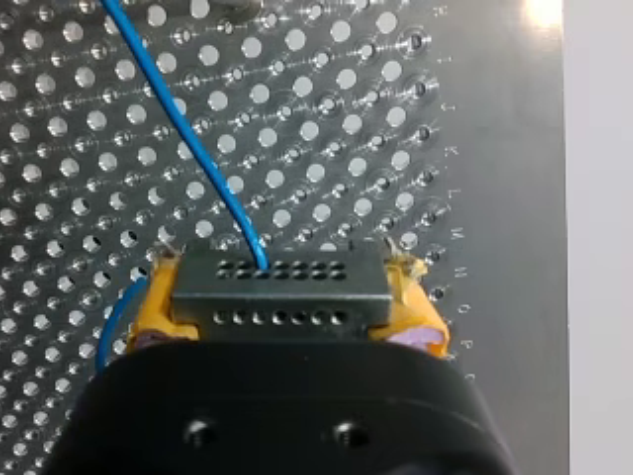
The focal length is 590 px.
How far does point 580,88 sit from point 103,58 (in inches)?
9.54

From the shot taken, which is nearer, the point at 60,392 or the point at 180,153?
the point at 180,153

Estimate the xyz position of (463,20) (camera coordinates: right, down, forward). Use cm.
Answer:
(6.9, -10.2, 28.9)

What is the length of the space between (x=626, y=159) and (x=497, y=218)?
74 millimetres

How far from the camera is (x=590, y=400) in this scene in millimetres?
365

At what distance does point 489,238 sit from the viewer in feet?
1.051

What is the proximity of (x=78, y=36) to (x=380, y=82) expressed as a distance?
0.154 metres

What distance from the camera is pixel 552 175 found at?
0.310 meters

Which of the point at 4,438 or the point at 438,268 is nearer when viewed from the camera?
the point at 438,268

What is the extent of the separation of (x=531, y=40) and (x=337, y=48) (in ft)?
0.298

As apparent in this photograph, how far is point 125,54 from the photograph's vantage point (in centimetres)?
30.0

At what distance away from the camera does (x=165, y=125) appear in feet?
1.019

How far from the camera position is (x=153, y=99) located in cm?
30.7

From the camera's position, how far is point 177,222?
32.5 cm

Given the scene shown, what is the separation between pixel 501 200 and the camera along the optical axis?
31.4cm

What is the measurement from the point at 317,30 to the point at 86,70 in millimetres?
120

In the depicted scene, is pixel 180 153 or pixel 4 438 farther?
pixel 4 438

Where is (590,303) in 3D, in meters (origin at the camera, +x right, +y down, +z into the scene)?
(0.155, 0.038, 0.347)

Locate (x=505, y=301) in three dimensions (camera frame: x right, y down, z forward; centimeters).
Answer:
(10.3, 3.5, 33.1)

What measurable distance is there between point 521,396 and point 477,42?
19.6cm

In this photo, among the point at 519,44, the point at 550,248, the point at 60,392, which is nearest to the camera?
the point at 519,44

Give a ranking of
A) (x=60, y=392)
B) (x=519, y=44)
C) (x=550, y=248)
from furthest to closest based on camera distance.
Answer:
(x=60, y=392) > (x=550, y=248) > (x=519, y=44)

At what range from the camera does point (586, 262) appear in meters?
0.340
